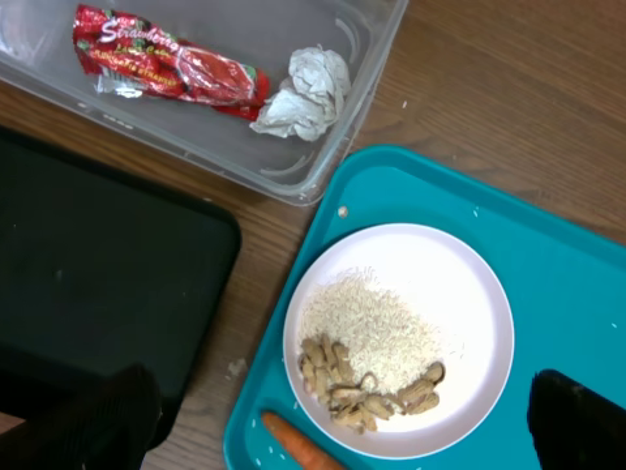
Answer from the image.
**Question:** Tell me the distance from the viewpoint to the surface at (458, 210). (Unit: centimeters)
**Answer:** 35 cm.

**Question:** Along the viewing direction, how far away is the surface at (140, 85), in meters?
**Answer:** Looks like 0.33 m.

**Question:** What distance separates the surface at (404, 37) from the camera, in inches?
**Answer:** 14 in from the camera.

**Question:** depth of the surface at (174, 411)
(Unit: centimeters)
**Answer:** 34 cm or so.

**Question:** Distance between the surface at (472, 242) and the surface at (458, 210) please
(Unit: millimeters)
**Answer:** Roughly 30 mm.

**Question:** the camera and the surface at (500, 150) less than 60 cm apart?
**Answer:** yes

